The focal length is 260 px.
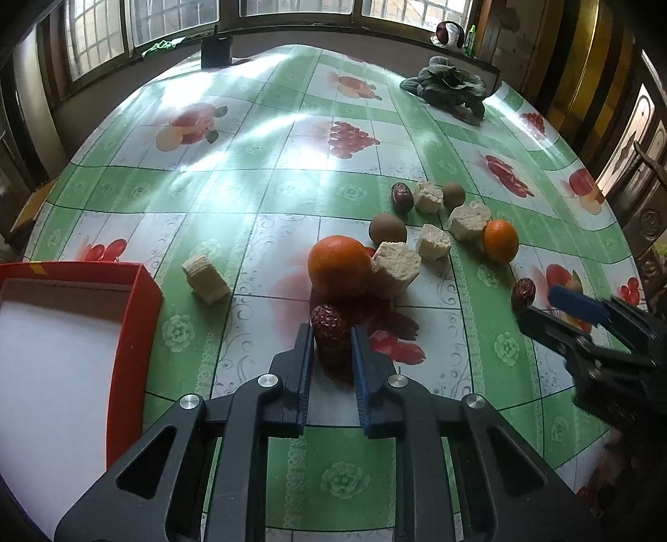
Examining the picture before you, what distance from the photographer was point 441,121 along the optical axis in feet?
1.094

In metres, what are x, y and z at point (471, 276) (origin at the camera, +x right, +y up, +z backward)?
(0.101, -0.003, -0.165)

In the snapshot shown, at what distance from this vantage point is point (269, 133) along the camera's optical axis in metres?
0.251

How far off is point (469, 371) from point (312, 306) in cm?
10.0

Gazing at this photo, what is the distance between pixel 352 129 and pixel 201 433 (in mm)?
311

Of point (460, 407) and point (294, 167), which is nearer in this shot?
point (460, 407)

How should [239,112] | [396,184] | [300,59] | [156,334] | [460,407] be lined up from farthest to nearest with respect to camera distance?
[300,59]
[239,112]
[396,184]
[156,334]
[460,407]

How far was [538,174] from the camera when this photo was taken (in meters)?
0.293

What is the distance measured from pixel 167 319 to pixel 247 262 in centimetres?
6.3

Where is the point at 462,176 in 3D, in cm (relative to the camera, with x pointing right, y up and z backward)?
(14.4, 10.5, -23.9)

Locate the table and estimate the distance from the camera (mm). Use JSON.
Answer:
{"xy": [292, 187], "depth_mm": 201}

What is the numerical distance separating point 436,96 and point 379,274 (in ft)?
1.437

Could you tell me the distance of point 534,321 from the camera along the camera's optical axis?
4.78 inches

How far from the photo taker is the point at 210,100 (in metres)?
0.251

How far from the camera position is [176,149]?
0.218 meters

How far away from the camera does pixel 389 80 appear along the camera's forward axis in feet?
1.370

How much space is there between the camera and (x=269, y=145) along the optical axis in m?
0.238

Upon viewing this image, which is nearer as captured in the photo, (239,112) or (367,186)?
(367,186)
